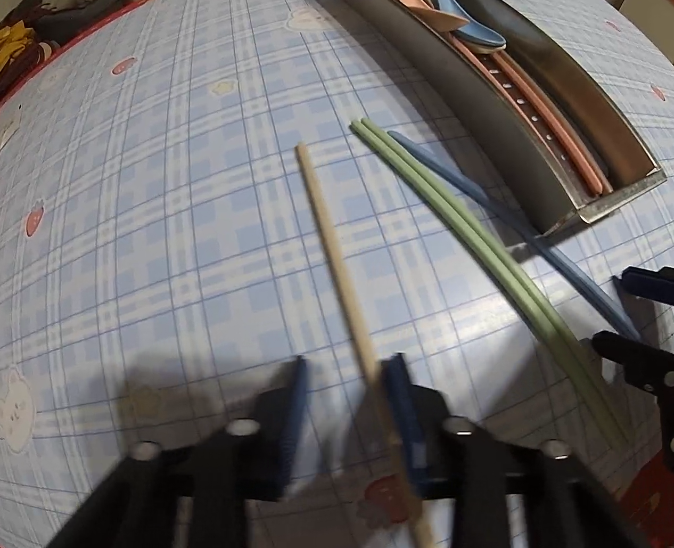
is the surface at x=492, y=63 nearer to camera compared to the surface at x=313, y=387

Nope

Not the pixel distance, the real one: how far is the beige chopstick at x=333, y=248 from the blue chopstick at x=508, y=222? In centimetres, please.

8.6 cm

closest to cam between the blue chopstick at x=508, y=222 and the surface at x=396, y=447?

The surface at x=396, y=447

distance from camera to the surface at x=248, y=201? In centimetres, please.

15.3 cm

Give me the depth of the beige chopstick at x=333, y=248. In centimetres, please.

14.3 cm

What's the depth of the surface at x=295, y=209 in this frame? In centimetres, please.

15.0 cm

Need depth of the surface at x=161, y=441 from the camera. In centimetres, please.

12.0 cm

